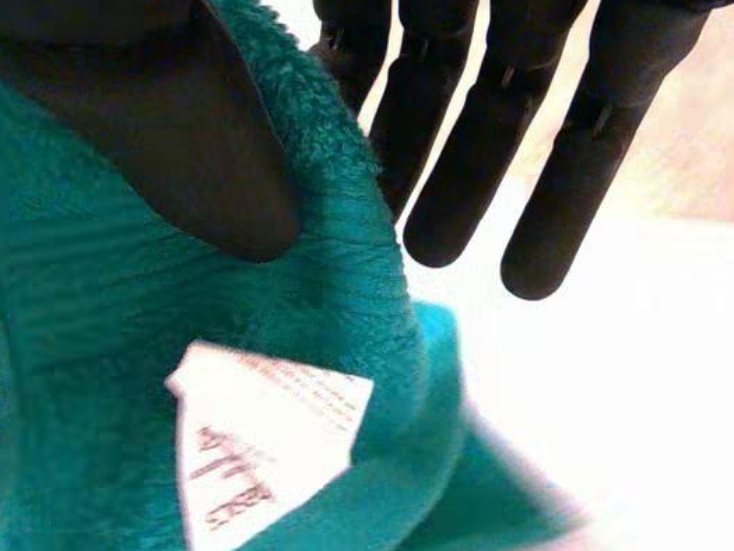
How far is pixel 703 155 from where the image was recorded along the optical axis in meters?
0.56

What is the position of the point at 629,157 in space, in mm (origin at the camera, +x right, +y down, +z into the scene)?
(290, -130, 607)

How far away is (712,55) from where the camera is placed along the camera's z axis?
0.53 m

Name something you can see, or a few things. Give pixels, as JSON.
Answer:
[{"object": "white care label", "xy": [263, 446]}]

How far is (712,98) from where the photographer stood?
0.54 meters

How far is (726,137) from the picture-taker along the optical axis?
21.30 inches

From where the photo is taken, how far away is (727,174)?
549 millimetres

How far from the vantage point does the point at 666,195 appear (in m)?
0.59

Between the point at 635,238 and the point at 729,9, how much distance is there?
0.23 m

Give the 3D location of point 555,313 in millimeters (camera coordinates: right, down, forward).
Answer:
(119, 24, 349)

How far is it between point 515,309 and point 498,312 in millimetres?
13

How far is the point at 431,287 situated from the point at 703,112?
36.6 centimetres

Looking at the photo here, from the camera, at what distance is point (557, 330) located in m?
0.33

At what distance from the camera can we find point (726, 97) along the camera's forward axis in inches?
20.97
